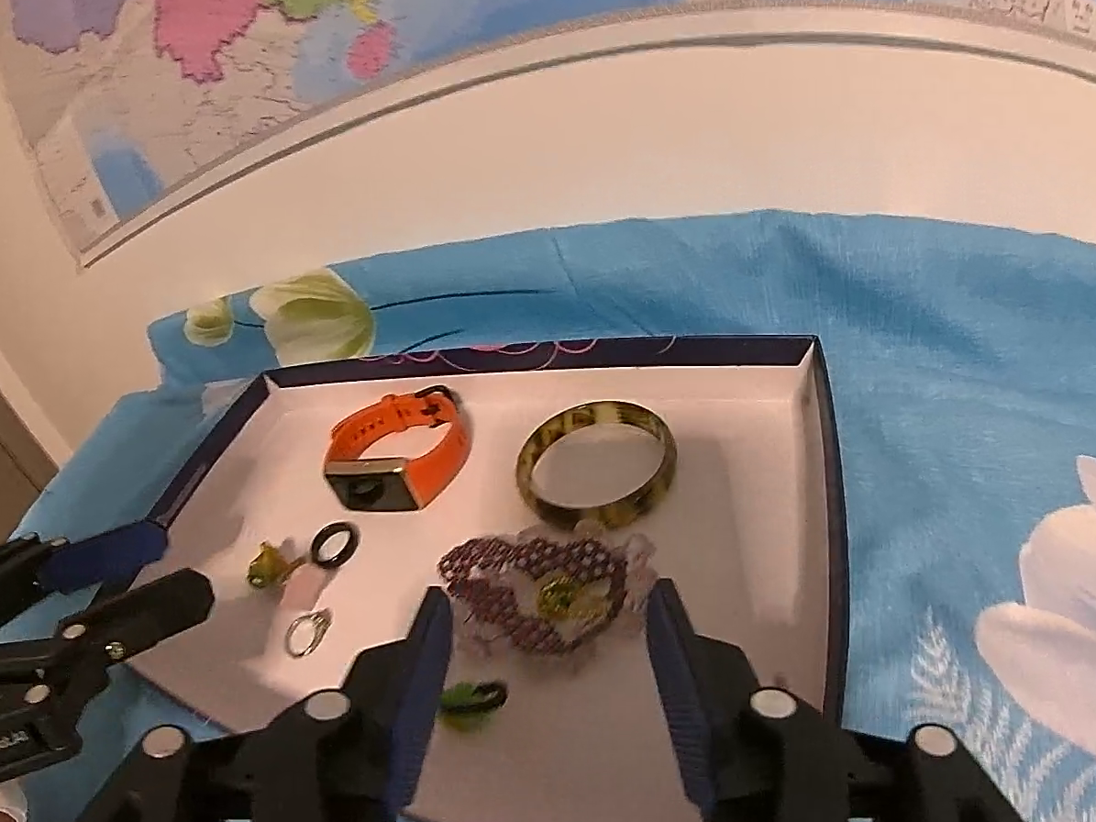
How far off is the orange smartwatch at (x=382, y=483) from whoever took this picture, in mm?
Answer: Roughly 220 mm.
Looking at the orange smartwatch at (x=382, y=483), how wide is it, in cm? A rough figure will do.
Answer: About 6 cm, judging by the image.
